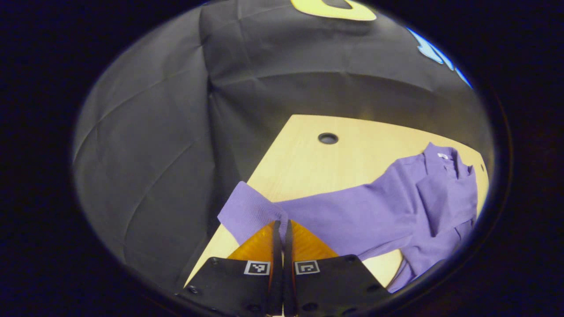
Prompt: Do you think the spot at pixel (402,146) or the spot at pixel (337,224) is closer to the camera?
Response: The spot at pixel (337,224).

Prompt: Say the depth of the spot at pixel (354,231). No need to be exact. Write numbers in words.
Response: Sixteen centimetres.

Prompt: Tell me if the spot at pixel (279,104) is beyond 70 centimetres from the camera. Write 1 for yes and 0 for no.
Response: 0

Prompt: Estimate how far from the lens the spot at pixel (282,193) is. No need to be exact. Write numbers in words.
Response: Twenty-five centimetres.

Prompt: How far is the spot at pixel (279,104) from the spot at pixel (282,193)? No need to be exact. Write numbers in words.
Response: Thirty-nine centimetres.

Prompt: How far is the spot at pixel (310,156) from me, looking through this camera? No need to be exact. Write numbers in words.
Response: Thirty-two centimetres.

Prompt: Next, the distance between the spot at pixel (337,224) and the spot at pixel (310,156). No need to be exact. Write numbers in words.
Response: Nineteen centimetres.

